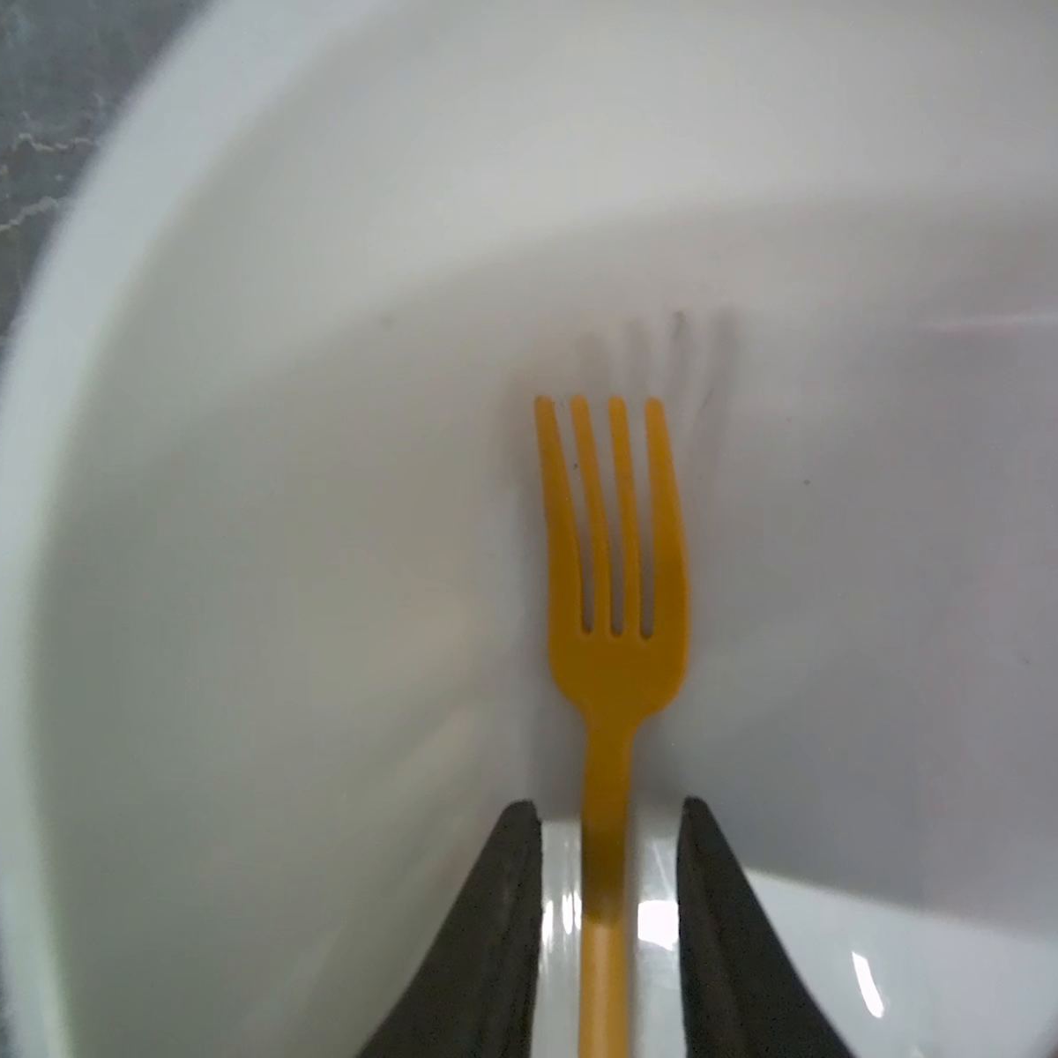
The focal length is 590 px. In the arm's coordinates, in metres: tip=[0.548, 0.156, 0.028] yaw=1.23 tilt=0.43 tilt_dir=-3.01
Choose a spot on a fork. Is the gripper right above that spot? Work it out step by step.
Fork: pixel (619, 666)
Going straight down, the gripper lands at: (605, 829)
Gap right in the image ≈ 0.002 m
Gap up in the image ≈ 0.026 m
Image right, in the arm's axes = (cos(yaw), sin(yaw)) = (cos(1.23), sin(1.23)) = (0.334, 0.942)
Image up, in the arm's axes = (-sin(yaw), cos(yaw)) = (-0.942, 0.334)
Move = gap right × image right + gap up × image up = 0.002 × (0.334, 0.942) + 0.026 × (-0.942, 0.334) = (-0.024, 0.011) m
Target = tip + move = (0.548, 0.156) + (-0.024, 0.011) = (0.524, 0.167) m
Distance to move = √((-0.024)² + 0.011²) = 0.026 m
Lined up (within 0.02 m)? 0.026 ≥ 0.02, so no
